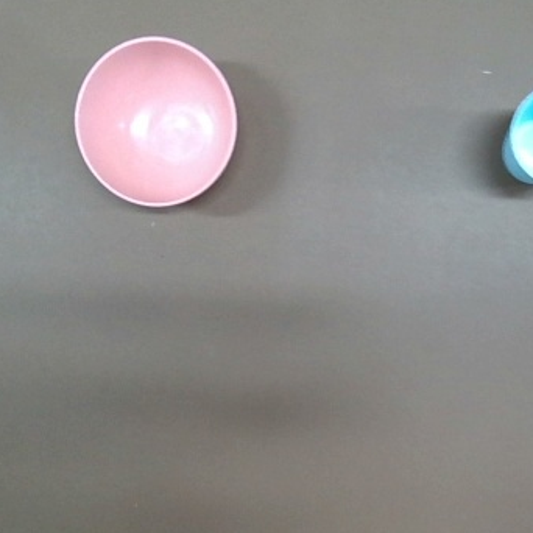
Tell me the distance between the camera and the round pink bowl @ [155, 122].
53.1 cm.
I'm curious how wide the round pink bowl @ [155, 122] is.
13.1 cm.
